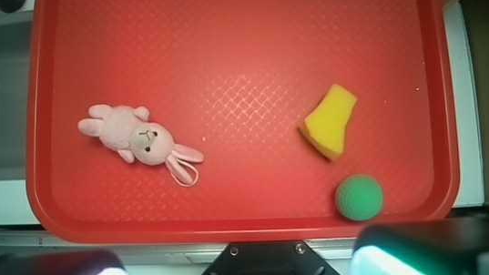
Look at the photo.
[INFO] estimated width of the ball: 40 millimeters
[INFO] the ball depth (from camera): 262 millimeters
